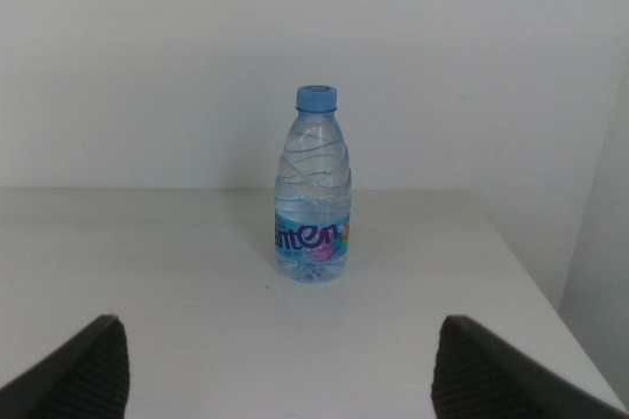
left or right to line up w/ the bottle at column 315, row 176? -> Right
how far forward along the gripper's pointing direction is the bottle at column 315, row 176 relative to the finger tips -> Around 306 mm
